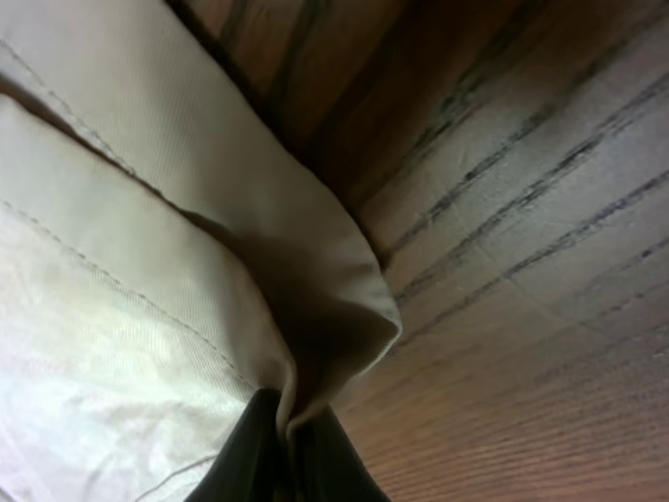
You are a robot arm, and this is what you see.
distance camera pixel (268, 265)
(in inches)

~3.6 inches

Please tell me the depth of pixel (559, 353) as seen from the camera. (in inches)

~3.7 inches

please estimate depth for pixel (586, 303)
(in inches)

~3.3 inches

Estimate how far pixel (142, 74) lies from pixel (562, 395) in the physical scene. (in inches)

~4.2 inches

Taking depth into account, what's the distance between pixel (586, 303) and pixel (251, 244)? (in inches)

~2.4 inches

